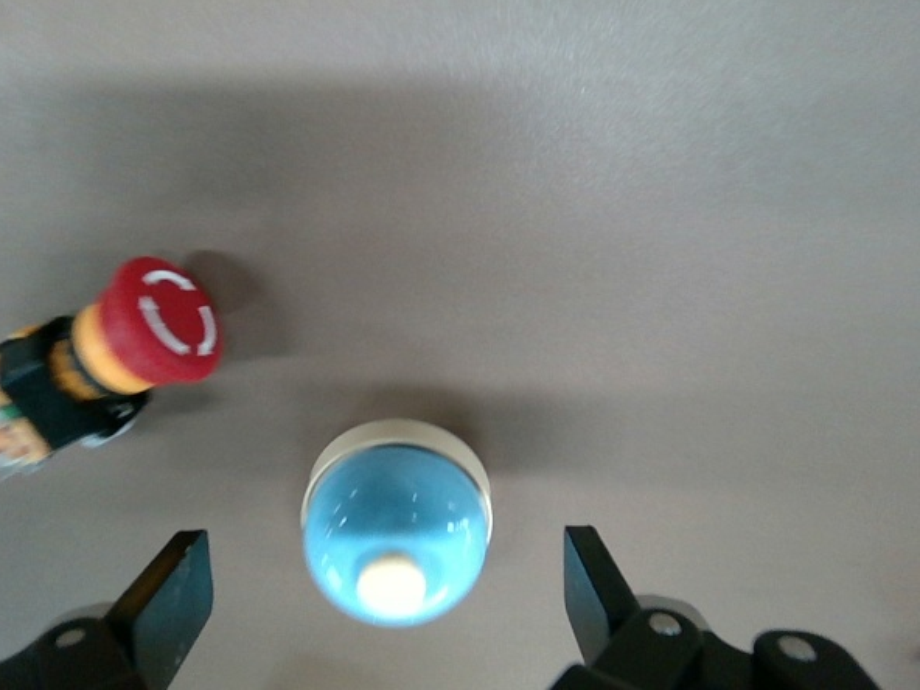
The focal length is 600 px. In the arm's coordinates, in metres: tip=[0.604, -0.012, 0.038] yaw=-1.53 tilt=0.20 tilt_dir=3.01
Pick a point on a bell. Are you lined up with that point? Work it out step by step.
Bell: at (397, 522)
Going straight down, the gripper lands at: (389, 517)
Error right in the picture: about 0.002 m
Error up in the picture: about -0.002 m
Picture right, in the arm's axes = (cos(yaw), sin(yaw)) = (cos(-1.53), sin(-1.53)) = (0.041, -0.999)
Picture up, in the arm's axes = (-sin(yaw), cos(yaw)) = (0.999, 0.041)
Move = error right * picture right + error up * picture up = 0.002 * (0.041, -0.999) + (-0.002) * (0.999, 0.041) = (-0.002, -0.002) m
Target = tip + move = (0.604, -0.012) + (-0.002, -0.002) = (0.602, -0.014) m
Distance to move = sqrt((-0.002)^2 + (-0.002)^2) = 0.003 m
Lined up (within 0.02 m)? 0.003 < 0.02, so yes
